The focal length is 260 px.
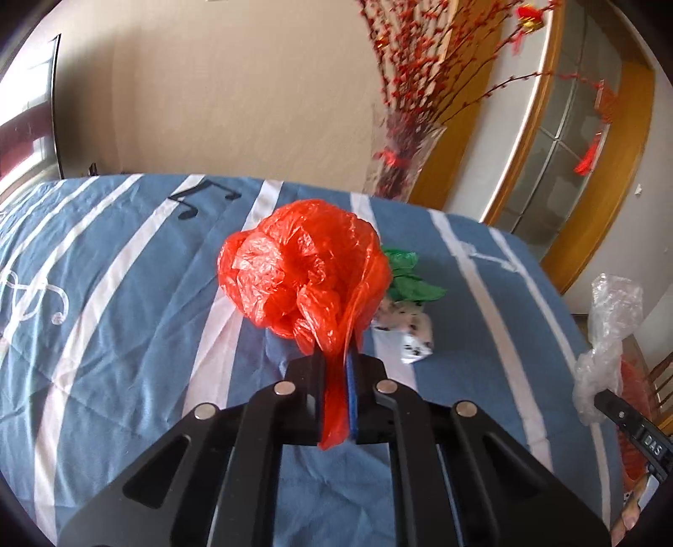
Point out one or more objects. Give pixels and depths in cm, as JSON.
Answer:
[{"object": "crumpled red bag", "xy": [305, 269], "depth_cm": 12.3}, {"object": "blue striped tablecloth", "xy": [126, 295], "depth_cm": 17.3}, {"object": "crumpled speckled scrap", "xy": [406, 333], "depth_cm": 17.9}, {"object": "green wrapper", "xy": [410, 280], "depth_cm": 22.0}]

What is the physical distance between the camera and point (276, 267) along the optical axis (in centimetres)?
12.3

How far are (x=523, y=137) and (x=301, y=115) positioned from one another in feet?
2.391

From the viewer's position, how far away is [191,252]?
22.8cm

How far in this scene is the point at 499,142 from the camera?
64.4cm

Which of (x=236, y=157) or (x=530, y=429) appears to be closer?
(x=530, y=429)

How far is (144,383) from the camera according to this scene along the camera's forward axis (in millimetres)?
129

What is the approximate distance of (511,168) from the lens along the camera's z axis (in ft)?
2.260

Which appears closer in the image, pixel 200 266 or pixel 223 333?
pixel 223 333

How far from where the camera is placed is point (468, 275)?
0.952ft

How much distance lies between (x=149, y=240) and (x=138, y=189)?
0.533 feet

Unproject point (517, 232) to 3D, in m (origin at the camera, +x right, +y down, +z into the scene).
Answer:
(1.090, -0.256, 1.246)

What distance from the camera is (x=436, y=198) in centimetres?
78.2

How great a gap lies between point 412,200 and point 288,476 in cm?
81.9

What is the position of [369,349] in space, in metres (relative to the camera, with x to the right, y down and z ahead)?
(0.026, 0.057, 0.191)

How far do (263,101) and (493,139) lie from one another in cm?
72.0

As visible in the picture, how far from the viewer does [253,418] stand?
0.060m

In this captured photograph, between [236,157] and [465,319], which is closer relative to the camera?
[465,319]
